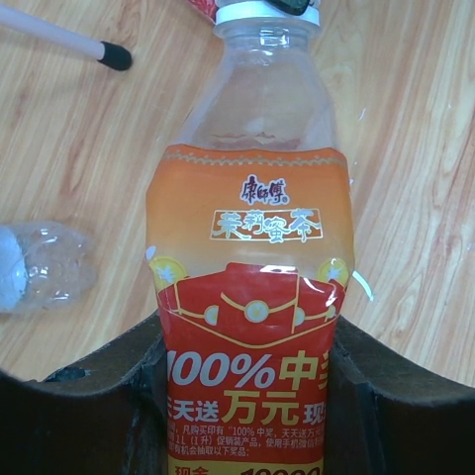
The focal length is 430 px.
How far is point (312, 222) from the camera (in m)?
0.09
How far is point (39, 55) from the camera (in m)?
0.39
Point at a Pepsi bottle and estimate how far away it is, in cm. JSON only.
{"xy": [5, 267], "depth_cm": 29.9}
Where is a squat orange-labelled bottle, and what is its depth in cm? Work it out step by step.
Pixel: (249, 220)
Endpoints: (146, 237), (352, 237)
Apparent span = 352 - 146 = 206 px
Actual span ≈ 4.5 cm
Depth = focal length · actual span / apparent span = 430 · 4.5 / 206 = 9.4 cm
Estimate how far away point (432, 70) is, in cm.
31.7
